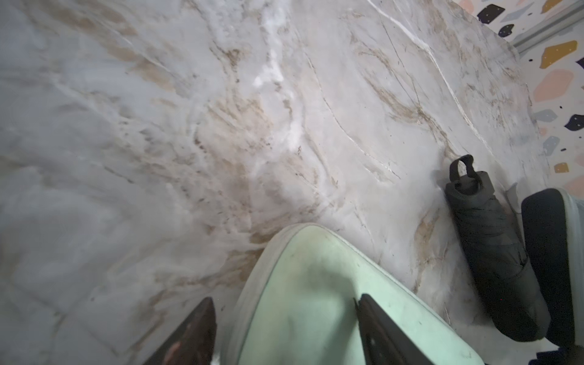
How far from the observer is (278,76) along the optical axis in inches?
5.79

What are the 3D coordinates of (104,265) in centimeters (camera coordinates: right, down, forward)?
(-7.9, 3.0, 8.8)

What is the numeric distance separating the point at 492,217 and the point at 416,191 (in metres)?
0.08

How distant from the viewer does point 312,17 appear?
0.17m

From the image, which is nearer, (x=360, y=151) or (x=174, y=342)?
(x=174, y=342)

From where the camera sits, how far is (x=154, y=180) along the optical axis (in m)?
0.10

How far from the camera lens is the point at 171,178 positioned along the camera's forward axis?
0.10m

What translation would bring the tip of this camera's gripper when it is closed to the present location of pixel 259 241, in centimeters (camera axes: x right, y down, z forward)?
(-1.7, -2.2, 2.5)

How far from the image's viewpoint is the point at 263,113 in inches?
5.36

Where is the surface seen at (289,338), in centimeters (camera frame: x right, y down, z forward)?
(0.0, 5.5, 8.1)

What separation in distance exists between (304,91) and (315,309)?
0.14 meters

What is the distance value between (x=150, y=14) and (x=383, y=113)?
0.623 ft

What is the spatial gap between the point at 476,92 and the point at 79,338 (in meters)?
0.48

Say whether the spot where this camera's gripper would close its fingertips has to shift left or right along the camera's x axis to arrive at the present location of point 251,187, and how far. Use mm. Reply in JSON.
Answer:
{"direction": "left", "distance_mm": 22}

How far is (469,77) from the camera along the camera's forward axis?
1.028ft

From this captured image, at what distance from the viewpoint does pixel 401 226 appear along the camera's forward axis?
18.2cm

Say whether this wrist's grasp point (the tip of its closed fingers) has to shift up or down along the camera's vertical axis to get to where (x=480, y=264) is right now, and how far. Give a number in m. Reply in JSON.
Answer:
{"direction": "down", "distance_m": 0.020}

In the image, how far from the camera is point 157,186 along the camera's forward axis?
0.10 metres

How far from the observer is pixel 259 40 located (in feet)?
0.47

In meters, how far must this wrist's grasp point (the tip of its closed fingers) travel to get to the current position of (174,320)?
0.05

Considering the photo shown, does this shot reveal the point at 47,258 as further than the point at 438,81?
No

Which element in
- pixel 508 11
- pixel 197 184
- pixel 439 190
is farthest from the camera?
pixel 508 11

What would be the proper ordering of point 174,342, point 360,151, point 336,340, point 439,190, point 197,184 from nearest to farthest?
point 174,342, point 336,340, point 197,184, point 360,151, point 439,190

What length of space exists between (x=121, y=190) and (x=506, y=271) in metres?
0.31

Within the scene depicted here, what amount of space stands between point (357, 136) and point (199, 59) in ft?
0.42

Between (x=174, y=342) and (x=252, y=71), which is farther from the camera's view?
(x=252, y=71)

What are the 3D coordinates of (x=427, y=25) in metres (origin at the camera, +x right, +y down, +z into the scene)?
(0.187, -0.208, 0.276)
